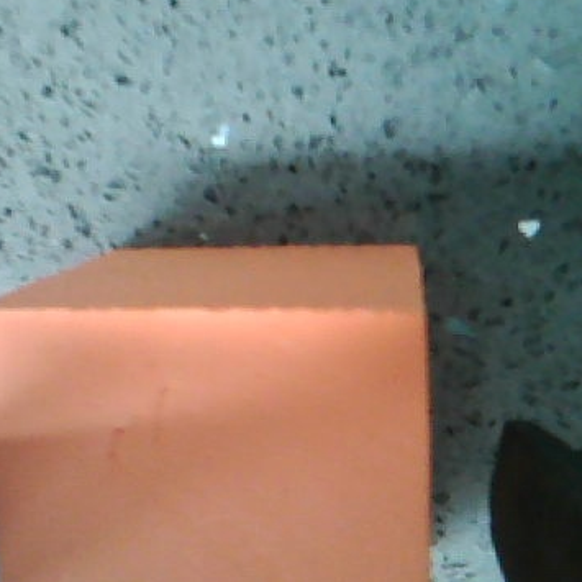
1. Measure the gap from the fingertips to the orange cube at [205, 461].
0.017 meters.
